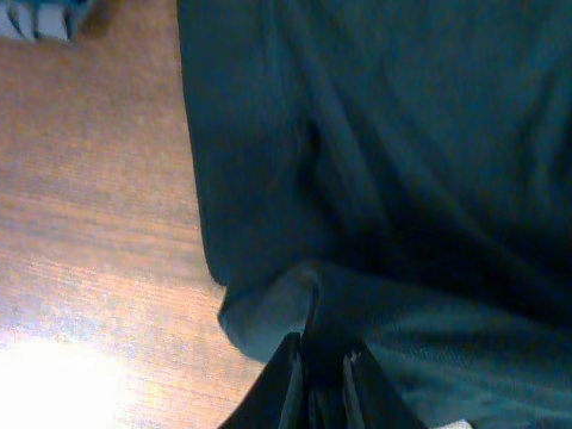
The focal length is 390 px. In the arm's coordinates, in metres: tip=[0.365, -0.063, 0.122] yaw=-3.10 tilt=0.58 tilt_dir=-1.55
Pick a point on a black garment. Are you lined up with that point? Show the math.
Black garment: pixel (451, 144)
Where the gripper would land: (321, 302)
Error right in the picture ≈ 0.071 m
Error up in the picture ≈ 0.088 m
Picture right, in the arm's axes = (cos(yaw), sin(yaw)) = (cos(-3.10), sin(-3.10)) = (-0.999, -0.042)
Picture up, in the arm's axes = (-sin(yaw), cos(yaw)) = (0.042, -0.999)
Move = error right × picture right + error up × picture up = 0.071 × (-0.999, -0.042) + 0.088 × (0.042, -0.999) = (-0.067, -0.091) m
Goal = tip + move = (0.365, -0.063) + (-0.067, -0.091) = (0.298, -0.154) m
Distance to move = √((-0.067)² + (-0.091)²) = 0.113 m
Lined up (within 0.02 m)? 0.113 ≥ 0.02, so no
